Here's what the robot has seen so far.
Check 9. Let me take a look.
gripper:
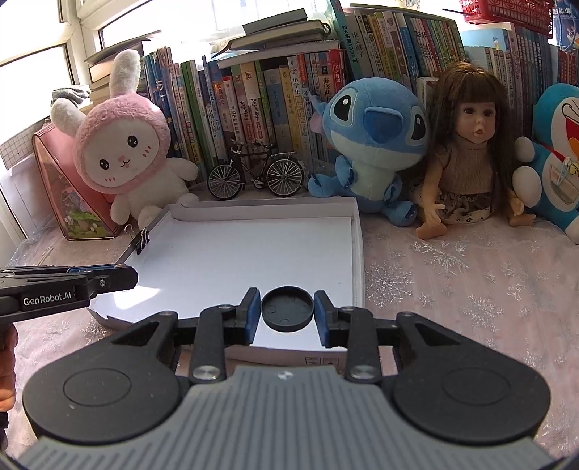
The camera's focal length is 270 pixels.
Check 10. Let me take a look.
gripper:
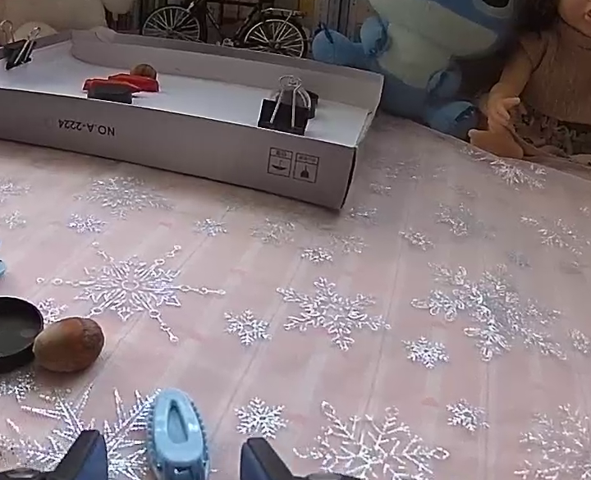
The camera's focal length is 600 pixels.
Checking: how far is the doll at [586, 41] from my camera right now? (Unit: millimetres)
roughly 467 millimeters

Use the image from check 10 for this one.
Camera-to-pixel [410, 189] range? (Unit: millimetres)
roughly 372 millimeters

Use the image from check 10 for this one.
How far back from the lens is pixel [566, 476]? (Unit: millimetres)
roughly 184 millimeters

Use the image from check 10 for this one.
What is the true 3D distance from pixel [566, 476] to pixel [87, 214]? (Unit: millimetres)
roughly 238 millimeters

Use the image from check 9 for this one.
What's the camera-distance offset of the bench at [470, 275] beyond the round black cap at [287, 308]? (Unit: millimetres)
roughly 105 millimeters

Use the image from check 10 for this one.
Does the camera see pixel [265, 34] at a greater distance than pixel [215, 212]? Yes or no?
yes

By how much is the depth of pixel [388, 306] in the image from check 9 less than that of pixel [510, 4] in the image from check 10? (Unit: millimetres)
228 millimeters

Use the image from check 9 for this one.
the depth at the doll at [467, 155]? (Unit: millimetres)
roughly 295 millimeters

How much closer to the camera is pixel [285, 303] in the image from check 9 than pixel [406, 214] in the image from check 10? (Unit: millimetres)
192 millimeters

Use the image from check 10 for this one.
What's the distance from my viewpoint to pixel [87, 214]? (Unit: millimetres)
roughly 284 millimeters

